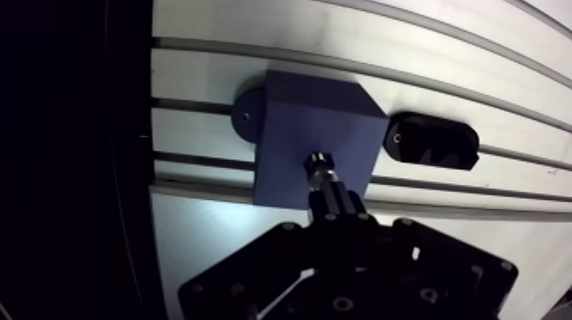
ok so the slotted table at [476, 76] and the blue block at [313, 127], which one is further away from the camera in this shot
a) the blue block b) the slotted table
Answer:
b
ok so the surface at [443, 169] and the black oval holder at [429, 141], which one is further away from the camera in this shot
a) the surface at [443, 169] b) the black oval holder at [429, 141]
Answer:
a
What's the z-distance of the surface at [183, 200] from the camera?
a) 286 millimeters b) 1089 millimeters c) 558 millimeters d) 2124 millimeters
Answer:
a
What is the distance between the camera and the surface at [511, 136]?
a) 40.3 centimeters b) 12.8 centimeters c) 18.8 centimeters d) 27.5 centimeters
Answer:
d
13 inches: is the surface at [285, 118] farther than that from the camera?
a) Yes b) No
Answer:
b
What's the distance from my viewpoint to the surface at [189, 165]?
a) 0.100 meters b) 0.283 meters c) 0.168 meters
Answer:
b
